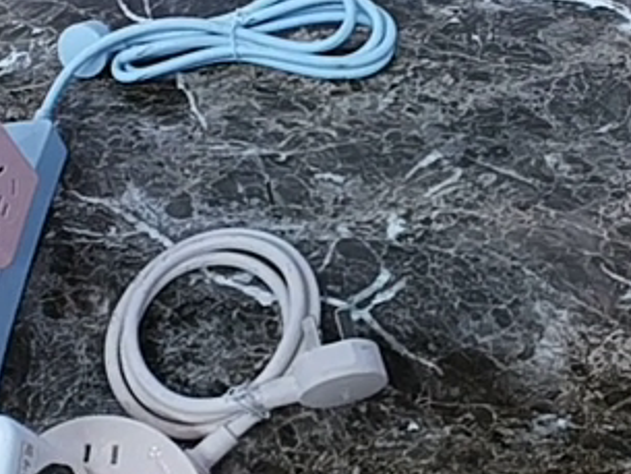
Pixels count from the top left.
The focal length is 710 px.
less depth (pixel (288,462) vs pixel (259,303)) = Pixel (288,462).
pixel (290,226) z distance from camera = 35.2 centimeters.
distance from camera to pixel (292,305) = 30.7 centimeters.
